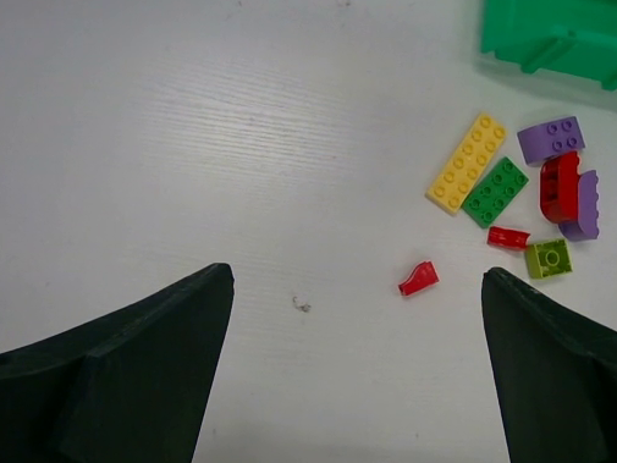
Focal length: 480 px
- Were the green brick at x=495, y=192 exchanged with an item placed at the very middle of the picture, in which direction, left or right, would the item be carried?
1. right
2. left
- 1
- Seen from the wrist camera, if the purple brick at x=551, y=138 were carried over to a box held by the gripper, which way would the purple brick at x=551, y=138 move, left or right?
1. right
2. left
- 2
- Cropping slivers off the image's lower edge, which object is lost sooner, the purple brick at x=551, y=138 or the lime brick at x=547, y=258?
1. the purple brick
2. the lime brick
- 2
- A person stands in front of the camera, facing it. Which of their hands, left or right, is nearer to the green brick at x=495, y=192?
1. right
2. left
- 2
